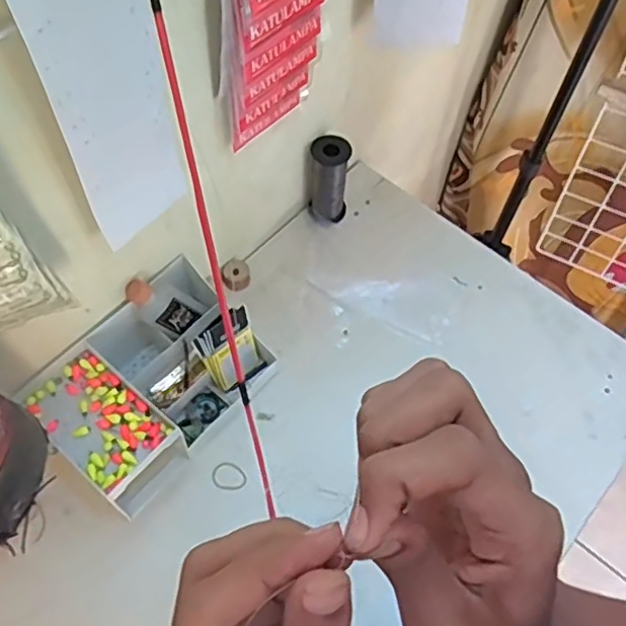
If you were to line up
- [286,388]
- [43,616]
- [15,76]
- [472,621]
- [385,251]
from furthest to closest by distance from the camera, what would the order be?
1. [385,251]
2. [286,388]
3. [43,616]
4. [15,76]
5. [472,621]

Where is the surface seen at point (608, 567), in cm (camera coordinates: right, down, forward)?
(59.4, 51.2, 129.7)

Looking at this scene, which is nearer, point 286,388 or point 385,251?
point 286,388

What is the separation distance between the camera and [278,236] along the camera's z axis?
83.0 centimetres

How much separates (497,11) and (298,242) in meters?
0.485

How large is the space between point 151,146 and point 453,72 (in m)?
0.611

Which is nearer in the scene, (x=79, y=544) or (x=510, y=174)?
(x=79, y=544)

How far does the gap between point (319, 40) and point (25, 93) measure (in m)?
0.293

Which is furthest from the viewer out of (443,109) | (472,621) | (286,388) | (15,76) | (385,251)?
(443,109)

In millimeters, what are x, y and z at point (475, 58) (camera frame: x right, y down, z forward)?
(257, -403, 1020)

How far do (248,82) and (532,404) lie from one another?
470mm

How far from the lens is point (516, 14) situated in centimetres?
99.4

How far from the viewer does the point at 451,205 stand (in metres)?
1.325

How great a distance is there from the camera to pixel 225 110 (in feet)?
1.968

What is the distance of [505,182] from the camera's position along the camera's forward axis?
113.6 centimetres

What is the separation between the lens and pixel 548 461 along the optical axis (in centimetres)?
72.9

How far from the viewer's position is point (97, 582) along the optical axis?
0.622 m

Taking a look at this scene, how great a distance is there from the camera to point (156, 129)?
0.518m

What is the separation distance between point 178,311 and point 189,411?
111 mm

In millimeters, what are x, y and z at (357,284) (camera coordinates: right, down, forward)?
(55, -36, 806)

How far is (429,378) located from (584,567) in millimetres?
1292

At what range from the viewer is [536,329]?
77.5 centimetres

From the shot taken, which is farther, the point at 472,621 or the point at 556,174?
the point at 556,174
